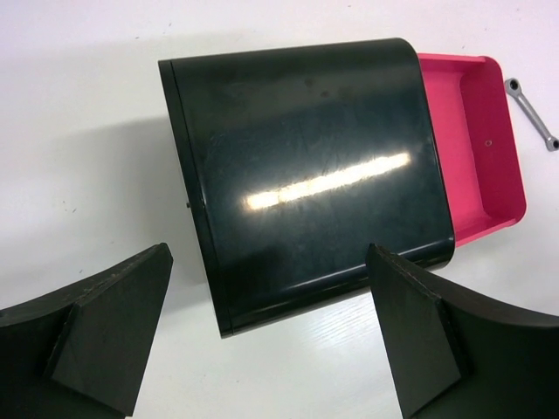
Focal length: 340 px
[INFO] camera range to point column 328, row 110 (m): 0.24
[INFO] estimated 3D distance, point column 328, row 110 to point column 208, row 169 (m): 0.09
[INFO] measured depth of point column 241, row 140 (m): 0.22
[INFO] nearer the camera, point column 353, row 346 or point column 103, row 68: point column 103, row 68
